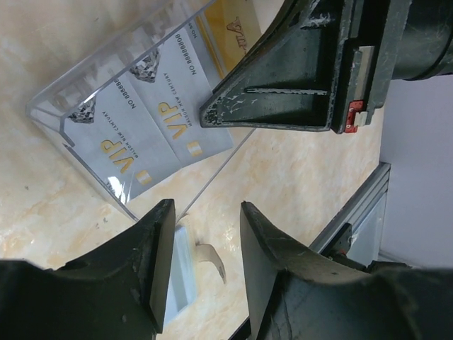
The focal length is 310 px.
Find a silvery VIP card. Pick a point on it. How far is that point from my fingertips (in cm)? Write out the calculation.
Where the fingertips would meet: pixel (205, 209), depth ≈ 14.9 cm
Silvery VIP card: pixel (122, 149), depth ≈ 18.3 cm
Ahead = object depth − fingertip depth = 18.3 − 14.9 = 3.4 cm
Right of the fingertips ≈ -5.0 cm
Down from the fingertips ≈ -3.2 cm
Total distance = √(ahead² + right² + down²) = √(3.4² + (-5.0)² + (-3.2)²) = 6.8 cm
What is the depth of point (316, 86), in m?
0.18
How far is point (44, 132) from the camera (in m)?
0.18
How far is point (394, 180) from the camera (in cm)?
71.9
